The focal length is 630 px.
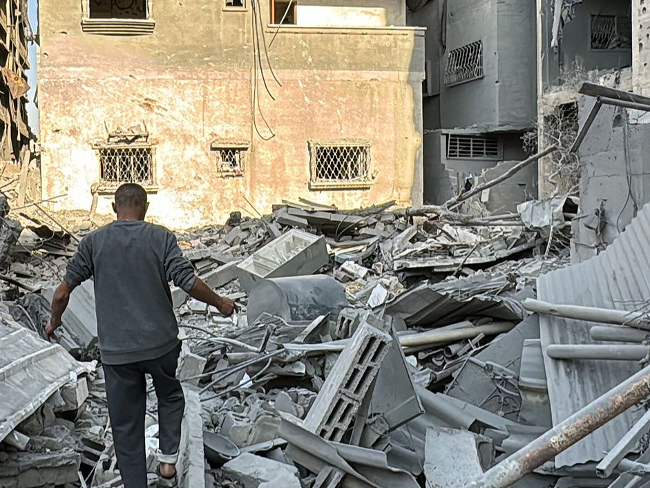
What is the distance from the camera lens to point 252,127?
15092 millimetres

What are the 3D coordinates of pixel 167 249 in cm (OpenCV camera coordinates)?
(-82, 3, 317)

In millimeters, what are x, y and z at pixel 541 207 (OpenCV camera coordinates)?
(3359, -619, 11282)

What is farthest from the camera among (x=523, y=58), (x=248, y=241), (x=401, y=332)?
(x=523, y=58)

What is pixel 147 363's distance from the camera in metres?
3.12

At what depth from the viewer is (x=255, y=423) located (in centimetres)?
397

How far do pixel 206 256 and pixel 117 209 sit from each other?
7.51 metres

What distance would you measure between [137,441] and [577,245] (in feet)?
22.2

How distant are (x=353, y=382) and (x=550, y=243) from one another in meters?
6.32

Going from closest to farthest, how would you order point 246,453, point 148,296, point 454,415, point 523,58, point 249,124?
point 148,296
point 246,453
point 454,415
point 249,124
point 523,58

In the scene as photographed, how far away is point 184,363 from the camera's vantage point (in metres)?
5.35

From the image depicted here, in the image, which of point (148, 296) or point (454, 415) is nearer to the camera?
point (148, 296)

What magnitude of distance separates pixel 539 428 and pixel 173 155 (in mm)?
11631

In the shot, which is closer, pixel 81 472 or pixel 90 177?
pixel 81 472

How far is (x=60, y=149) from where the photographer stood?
43.9ft

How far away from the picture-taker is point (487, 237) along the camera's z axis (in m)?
11.6

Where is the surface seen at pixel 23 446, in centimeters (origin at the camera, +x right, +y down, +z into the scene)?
(-154, 105, 303)

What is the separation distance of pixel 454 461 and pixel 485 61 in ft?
63.1

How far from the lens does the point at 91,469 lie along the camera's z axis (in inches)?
136

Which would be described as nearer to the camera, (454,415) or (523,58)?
(454,415)

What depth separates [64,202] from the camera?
13476mm

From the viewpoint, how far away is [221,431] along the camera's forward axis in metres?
4.16

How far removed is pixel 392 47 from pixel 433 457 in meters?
13.6
